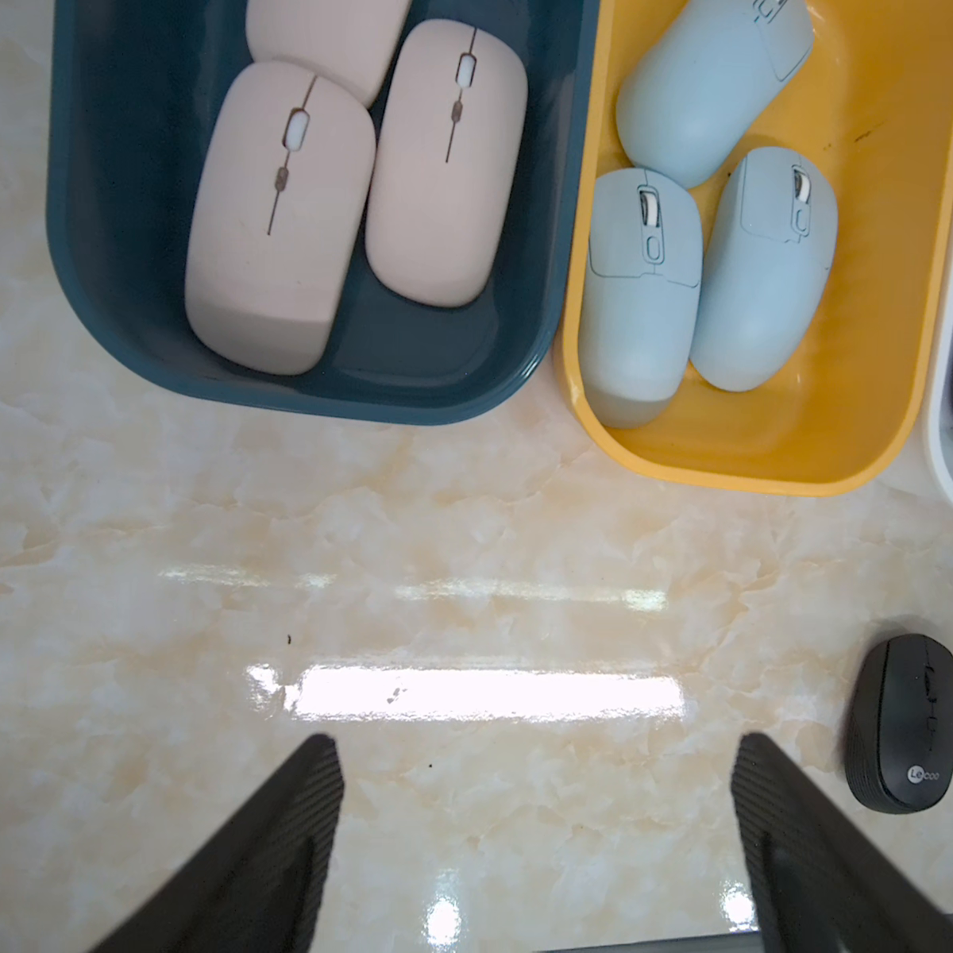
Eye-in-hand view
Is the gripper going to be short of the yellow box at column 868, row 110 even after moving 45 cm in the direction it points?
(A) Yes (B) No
(B) No
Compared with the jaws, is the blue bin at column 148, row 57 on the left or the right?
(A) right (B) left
(B) left
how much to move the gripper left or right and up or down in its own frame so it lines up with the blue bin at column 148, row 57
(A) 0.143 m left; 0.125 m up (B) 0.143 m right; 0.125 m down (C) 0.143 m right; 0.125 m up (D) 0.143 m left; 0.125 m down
(A) 0.143 m left; 0.125 m up
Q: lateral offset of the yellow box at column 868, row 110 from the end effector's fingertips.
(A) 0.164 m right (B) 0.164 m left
(A) 0.164 m right
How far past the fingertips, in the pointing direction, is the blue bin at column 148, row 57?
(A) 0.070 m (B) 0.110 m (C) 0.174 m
(C) 0.174 m
